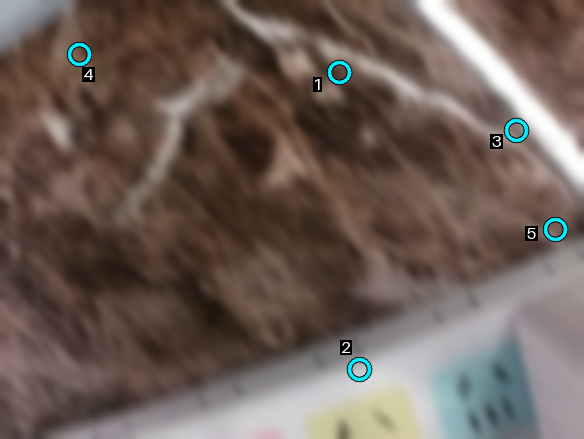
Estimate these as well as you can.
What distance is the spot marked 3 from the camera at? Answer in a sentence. Relative to the camera, the spot marked 3 sits at a depth of 20.1 cm.
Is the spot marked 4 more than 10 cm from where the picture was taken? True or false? True.
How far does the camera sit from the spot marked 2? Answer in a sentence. In this image, the depth of the spot marked 2 is roughly 18.2 cm.
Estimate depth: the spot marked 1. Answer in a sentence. The spot marked 1 appears at a camera distance of 19.6 cm.
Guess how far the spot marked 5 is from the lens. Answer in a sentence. The image puts the spot marked 5 at a depth of 20.7 cm.
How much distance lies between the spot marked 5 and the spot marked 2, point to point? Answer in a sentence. From the spot marked 5 to the spot marked 2 it is 9.0 cm.
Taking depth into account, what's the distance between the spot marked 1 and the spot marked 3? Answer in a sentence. The Euclidean distance from the spot marked 1 to the spot marked 3 measures 6.5 cm.
